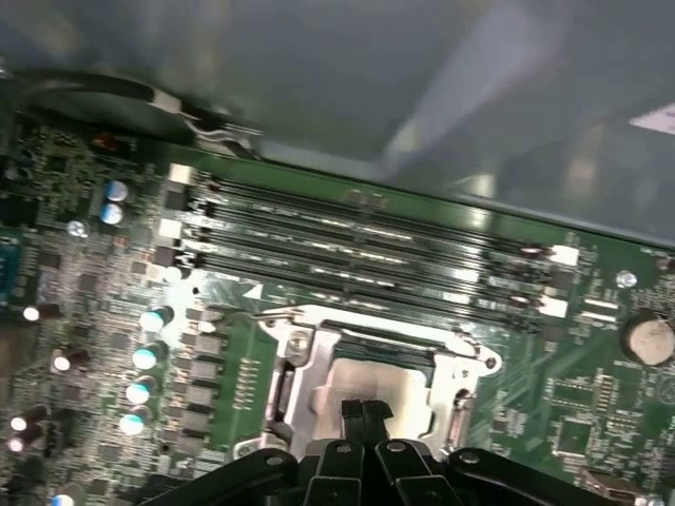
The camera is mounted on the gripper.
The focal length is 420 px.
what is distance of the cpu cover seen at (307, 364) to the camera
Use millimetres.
167

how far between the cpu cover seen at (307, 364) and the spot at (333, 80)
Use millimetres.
112

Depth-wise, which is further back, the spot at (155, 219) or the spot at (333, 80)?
spot at (155, 219)

